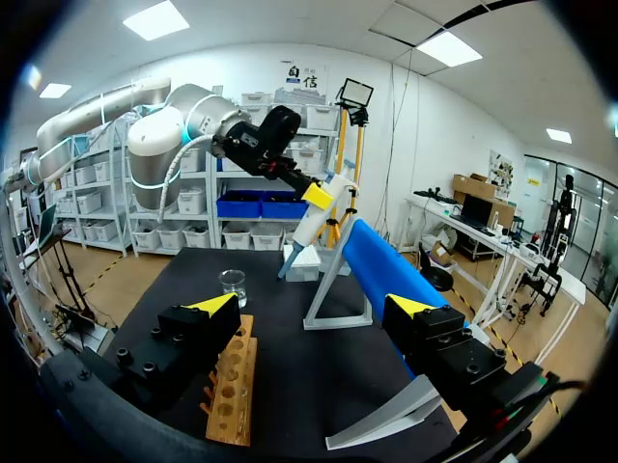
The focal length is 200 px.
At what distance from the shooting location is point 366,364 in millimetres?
329

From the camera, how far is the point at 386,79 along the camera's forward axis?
2.052m

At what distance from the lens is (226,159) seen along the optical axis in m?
1.696

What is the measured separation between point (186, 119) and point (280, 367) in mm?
479

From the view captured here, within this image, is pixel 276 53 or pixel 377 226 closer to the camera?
pixel 276 53

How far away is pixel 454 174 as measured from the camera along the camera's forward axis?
8.720 feet

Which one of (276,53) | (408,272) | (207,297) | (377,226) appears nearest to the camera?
(408,272)

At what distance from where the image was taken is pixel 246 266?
2.151 feet

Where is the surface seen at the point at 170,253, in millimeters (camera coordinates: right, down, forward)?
(-1601, 318, 1871)

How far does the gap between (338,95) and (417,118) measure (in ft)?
5.129

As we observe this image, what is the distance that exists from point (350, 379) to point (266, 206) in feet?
5.417

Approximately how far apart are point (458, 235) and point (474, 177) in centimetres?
106.6

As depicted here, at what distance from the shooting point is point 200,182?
206.3 centimetres

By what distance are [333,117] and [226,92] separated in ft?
4.400

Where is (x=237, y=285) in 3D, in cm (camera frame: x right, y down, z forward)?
(-17.7, 14.0, 43.9)

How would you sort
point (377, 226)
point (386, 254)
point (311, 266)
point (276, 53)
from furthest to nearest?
point (377, 226) > point (276, 53) > point (311, 266) > point (386, 254)

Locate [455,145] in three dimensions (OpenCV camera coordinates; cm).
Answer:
(228.5, -128.2, 249.9)

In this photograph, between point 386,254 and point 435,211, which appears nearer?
point 386,254

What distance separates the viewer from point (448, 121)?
7.729ft

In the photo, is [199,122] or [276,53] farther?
[276,53]

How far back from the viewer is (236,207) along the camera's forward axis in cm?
178.1

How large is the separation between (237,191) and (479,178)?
381.1 centimetres

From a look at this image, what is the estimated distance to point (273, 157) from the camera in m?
0.285
